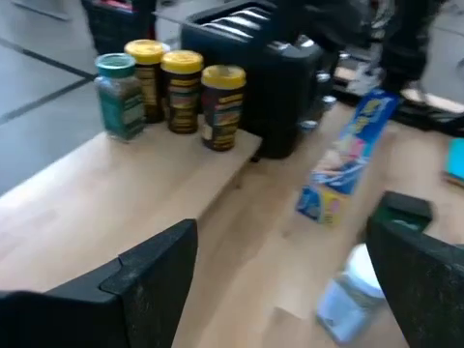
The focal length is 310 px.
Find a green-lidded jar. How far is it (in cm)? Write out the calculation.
Pixel: (117, 82)
Endpoints: (111, 53), (129, 139)
Apparent span = sqrt((129 - 111)**2 + (139 - 53)**2) = 88 px
True span ~ 11.0 cm
Distance = focal length * true span / apparent span = 310 * 11.0 / 88 = 38.8 cm
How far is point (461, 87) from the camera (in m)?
2.986
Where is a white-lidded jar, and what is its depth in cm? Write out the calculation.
Pixel: (354, 298)
Endpoints: (332, 280), (375, 311)
Apparent span = sqrt((375 - 332)**2 + (311 - 280)**2) = 53 px
True span ~ 4.6 cm
Distance = focal length * true span / apparent span = 310 * 4.6 / 53 = 26.9 cm
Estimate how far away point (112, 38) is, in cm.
244.8
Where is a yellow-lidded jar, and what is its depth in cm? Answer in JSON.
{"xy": [224, 80], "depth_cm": 37.6}
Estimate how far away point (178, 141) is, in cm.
44.7
